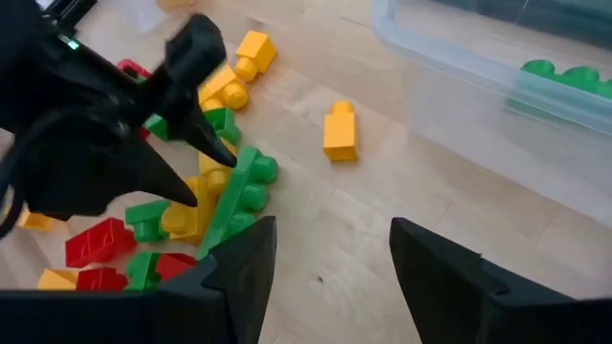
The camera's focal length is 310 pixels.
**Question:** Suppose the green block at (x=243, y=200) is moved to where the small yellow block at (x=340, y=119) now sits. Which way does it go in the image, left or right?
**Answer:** right

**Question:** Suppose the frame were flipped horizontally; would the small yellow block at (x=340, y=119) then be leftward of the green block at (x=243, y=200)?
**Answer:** yes

